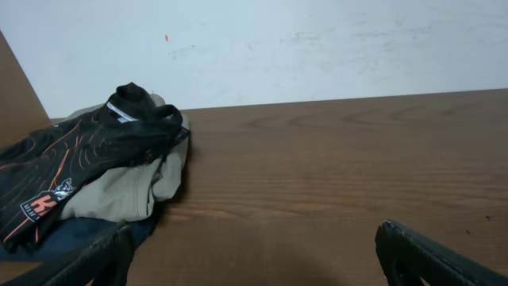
**Question:** Determine how far the end effector tips are from the black fabric near (59,159). Measure in cm. Leave out the unit.
**Answer:** 31.5

